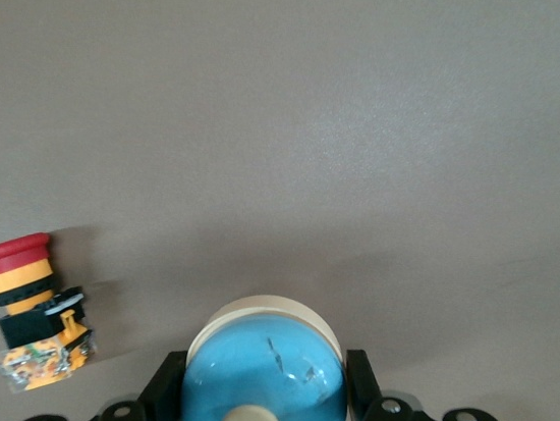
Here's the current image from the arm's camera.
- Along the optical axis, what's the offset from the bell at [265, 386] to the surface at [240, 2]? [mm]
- 92 mm
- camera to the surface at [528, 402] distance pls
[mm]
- 210 mm
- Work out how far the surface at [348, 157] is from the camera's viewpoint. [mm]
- 213 mm
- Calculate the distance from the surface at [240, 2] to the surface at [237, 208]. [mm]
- 110 mm
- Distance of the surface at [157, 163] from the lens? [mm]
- 221 mm
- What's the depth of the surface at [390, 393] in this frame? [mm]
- 216 mm
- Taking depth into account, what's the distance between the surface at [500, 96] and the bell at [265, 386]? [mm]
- 187 mm
